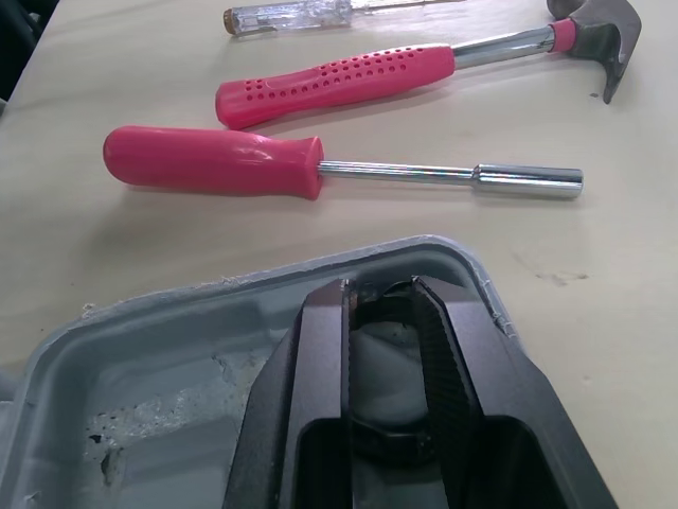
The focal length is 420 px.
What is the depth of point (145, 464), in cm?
10.6
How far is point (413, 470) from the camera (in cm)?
9.2
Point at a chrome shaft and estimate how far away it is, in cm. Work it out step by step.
Location: (552, 182)
Opposite edges: (318, 168), (583, 184)
Size in the image = √((583 − 318)² + (184 − 168)²) = 265 px
Actual size ≈ 9.5 cm
Depth = focal length × actual size / size in the image = 420 × 9.5 / 265 = 15.1 cm
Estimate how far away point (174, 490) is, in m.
0.101
